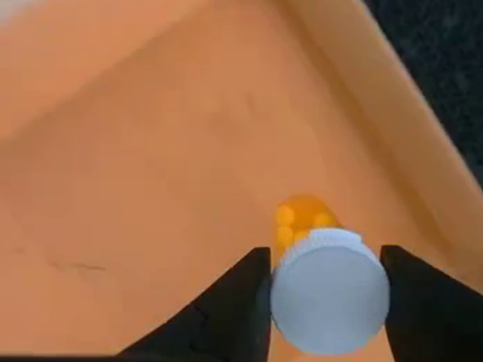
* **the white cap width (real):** 2.5 cm
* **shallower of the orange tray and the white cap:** the white cap
